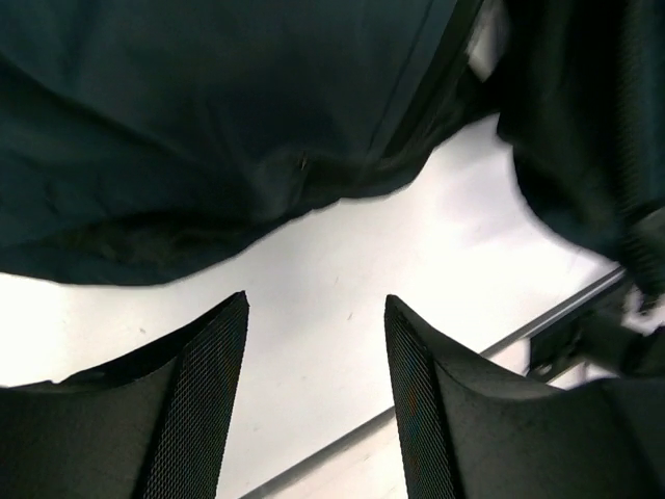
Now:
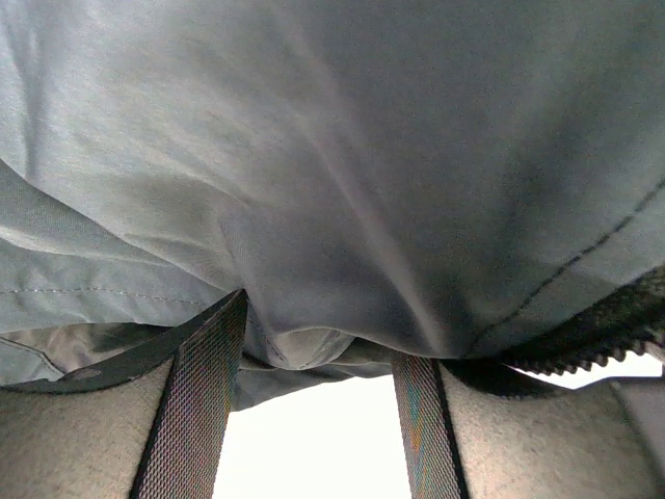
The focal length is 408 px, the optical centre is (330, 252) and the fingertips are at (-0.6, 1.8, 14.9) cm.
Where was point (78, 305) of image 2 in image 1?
[95, 204]
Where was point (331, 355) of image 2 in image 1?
[292, 199]
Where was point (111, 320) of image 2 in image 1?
[123, 214]
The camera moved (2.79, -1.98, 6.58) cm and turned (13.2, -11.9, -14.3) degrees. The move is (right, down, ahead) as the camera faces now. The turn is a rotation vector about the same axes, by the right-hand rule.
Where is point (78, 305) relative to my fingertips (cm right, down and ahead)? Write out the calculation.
Same point in image 1: (95, 204)
Lens distortion: small
Corrected for the turn = (95, 204) rotated by (-13.2, 11.9, 14.3) degrees = (205, 257)
Parallax in x = 205 - 78 = 127 px
Pixels from centre = 205 - 330 = -125 px
Depth = (focal length × move right - pixels from centre × move ahead) / parallax = (408 × 2.79 - (-125) × 6.58) / 127 = (1138.32 - (-822.5)) / 127 = 1960.82 / 127 = 15.4 cm
Right of the camera ≈ -9.7 cm
Down from the camera ≈ 2.0 cm
Offset = (right, down, depth) - fingertips = (-9.7, 2.0, 15.4) - (-0.6, 1.8, 14.9) = (-9.1, 0.2, 0.5) cm
Would closing now pinch that exact spot? no
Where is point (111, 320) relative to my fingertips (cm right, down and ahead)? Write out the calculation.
Same point in image 1: (123, 214)
Lens distortion: small
Corrected for the turn = (123, 214) rotated by (-13.2, 11.9, 14.3) degrees = (224, 271)
Parallax in x = 224 - 111 = 113 px
Pixels from centre = 224 - 330 = -106 px
Depth = (focal length × move right - pixels from centre × move ahead) / parallax = (408 × 2.79 - (-106) × 6.58) / 113 = (1138.32 - (-697.48)) / 113 = 1835.8 / 113 = 16.2 cm
Right of the camera ≈ -8.8 cm
Down from the camera ≈ 2.8 cm
Offset = (right, down, depth) - fingertips = (-8.8, 2.8, 16.2) - (-0.6, 1.8, 14.9) = (-8.2, 1.0, 1.3) cm
Would closing now pinch that exact spot? no
